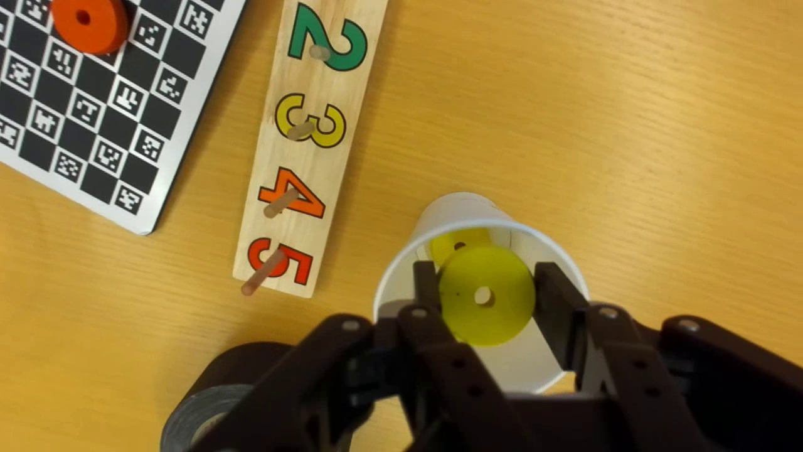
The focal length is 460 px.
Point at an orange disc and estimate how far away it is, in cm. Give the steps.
Location: (90, 21)
Opposite edges: (55, 27), (128, 27)
Apparent span = 128 − 55 = 73 px
Physical span ≈ 3.8 cm
Distance = focal length × physical span ÷ apparent span = 460 × 3.8 ÷ 73 = 23.9 cm
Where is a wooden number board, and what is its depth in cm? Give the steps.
Location: (316, 91)
Opposite edges: (261, 127), (349, 149)
Apparent span = √((349 − 261)² + (149 − 127)²) = 91 px
Physical span ≈ 5.3 cm
Distance = focal length × physical span ÷ apparent span = 460 × 5.3 ÷ 91 = 26.8 cm
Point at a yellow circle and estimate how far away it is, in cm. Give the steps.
Location: (486, 284)
Opposite edges: (487, 245), (487, 345)
Apparent span = 345 − 245 = 100 px
Physical span ≈ 3.8 cm
Distance = focal length × physical span ÷ apparent span = 460 × 3.8 ÷ 100 = 17.5 cm
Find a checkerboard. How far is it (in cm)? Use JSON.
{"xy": [101, 112], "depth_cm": 27.1}
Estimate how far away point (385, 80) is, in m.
0.27
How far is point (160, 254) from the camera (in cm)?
30.9
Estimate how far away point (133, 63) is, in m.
0.26
